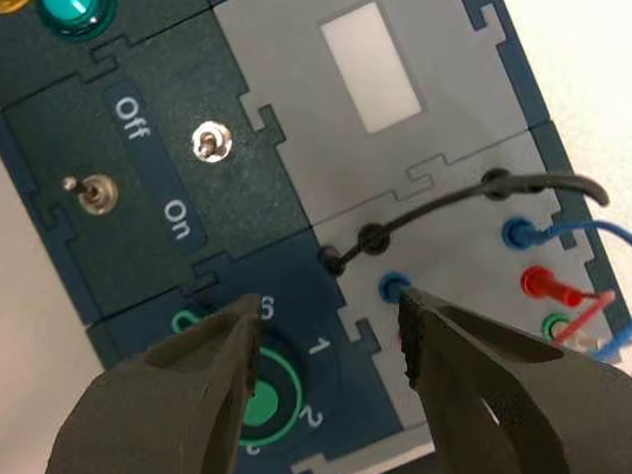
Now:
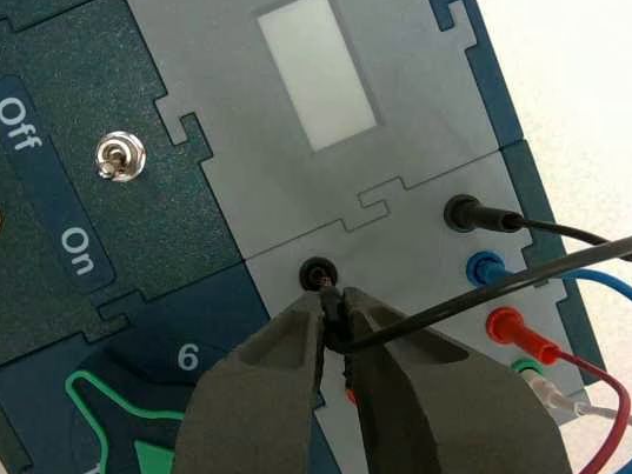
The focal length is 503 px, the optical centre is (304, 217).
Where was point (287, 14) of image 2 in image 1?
[345, 22]
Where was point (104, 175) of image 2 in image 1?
[199, 157]
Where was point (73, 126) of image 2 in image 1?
[175, 118]
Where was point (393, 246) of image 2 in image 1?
[437, 213]
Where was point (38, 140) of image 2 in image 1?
[147, 130]
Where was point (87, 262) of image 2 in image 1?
[185, 229]
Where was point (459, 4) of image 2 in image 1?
[490, 6]
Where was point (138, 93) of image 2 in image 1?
[225, 90]
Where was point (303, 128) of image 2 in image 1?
[359, 115]
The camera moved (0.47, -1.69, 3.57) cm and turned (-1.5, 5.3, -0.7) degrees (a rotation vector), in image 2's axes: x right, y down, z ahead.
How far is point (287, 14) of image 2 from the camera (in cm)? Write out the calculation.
Same point in image 1: (345, 22)
Lens distortion: small
Without the rotation = (345, 22) rotated by (1.5, -5.3, 0.7) degrees = (301, 8)
Disparity in x = 301 - 287 = 14 px
Pixels from centre = 301 - 304 = -3 px
Depth = (focal length × move right - pixels from centre × move ahead) / disparity = (503 × 0.47 - (-3) × 3.57) / 14 = (236.41 - (-10.71)) / 14 = 247.12 / 14 = 17.7 cm
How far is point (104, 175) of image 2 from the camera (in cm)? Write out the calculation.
Same point in image 1: (199, 157)
Lens distortion: small
Without the rotation = (199, 157) rotated by (1.5, -5.3, 0.7) degrees = (150, 140)
Disparity in x = 150 - 104 = 46 px
Pixels from centre = 150 - 304 = -154 px
Depth = (focal length × move right - pixels from centre × move ahead) / disparity = (503 × 0.47 - (-154) × 3.57) / 46 = (236.41 - (-549.78)) / 46 = 786.19 / 46 = 17.1 cm
